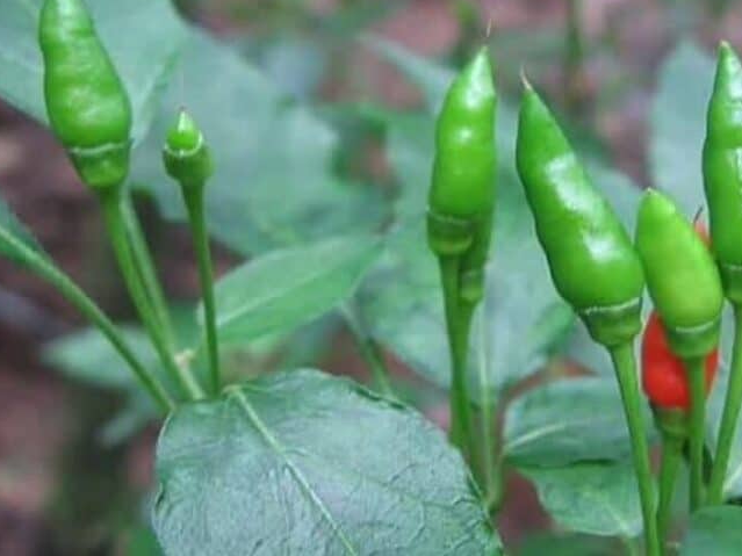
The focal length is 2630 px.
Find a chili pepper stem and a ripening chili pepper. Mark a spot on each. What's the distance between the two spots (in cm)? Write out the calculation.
Chili pepper stem: at (136, 281), depth ≈ 32.4 cm
Ripening chili pepper: at (577, 229), depth ≈ 29.8 cm
Difference in the image plane ≈ 5.4 cm
Depth difference = 32.4 − 29.8 = 2.6 cm
Distance = √(difference in the image plane² + depth difference²) = √(5.4² + 2.6²) = 6.0 cm
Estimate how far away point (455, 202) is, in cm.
31.5
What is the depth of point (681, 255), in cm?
29.8
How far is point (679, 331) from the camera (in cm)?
30.3
